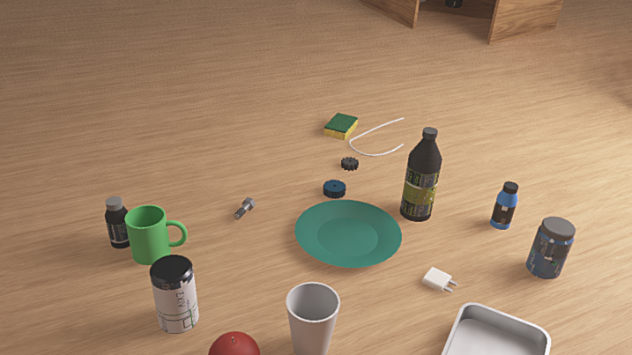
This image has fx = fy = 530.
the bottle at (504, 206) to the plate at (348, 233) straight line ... 332 millimeters
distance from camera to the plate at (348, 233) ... 1096 millimeters
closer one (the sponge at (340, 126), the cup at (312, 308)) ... The cup
